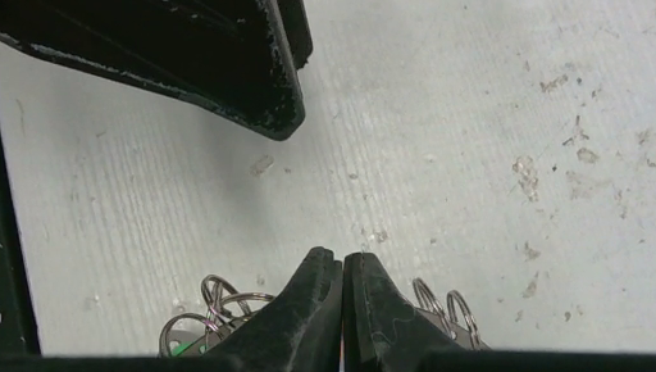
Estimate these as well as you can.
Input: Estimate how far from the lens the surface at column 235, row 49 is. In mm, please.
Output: 138mm.
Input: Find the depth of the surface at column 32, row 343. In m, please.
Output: 0.236m.
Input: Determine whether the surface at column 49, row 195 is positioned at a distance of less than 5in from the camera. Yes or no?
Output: No.
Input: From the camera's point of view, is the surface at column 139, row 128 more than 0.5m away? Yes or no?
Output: No.
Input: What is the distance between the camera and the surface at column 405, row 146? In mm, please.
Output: 258mm.
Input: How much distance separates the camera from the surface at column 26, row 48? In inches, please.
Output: 4.8in.
